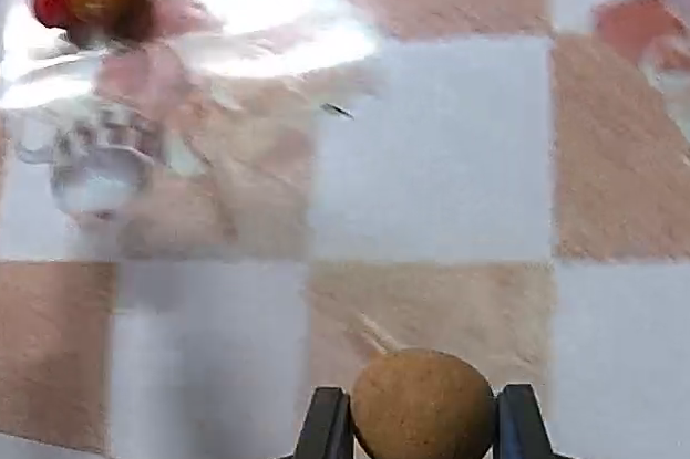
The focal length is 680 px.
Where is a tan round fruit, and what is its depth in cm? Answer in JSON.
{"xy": [420, 409], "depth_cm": 11.0}
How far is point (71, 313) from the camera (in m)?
0.202
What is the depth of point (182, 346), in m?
0.190
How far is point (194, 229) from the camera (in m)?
0.197
